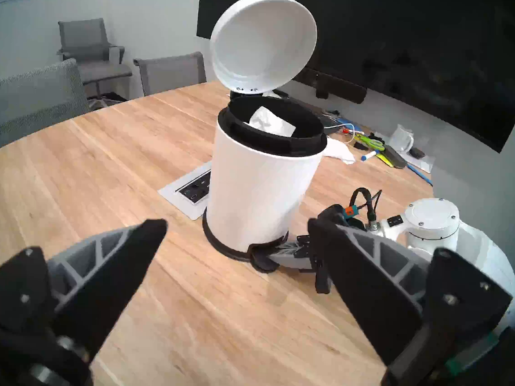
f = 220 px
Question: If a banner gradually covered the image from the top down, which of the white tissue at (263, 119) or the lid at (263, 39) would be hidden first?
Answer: the lid

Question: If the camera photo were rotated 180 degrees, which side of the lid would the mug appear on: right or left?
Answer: left

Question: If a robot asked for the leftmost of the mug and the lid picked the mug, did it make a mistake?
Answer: yes

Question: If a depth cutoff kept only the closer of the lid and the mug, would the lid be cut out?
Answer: no

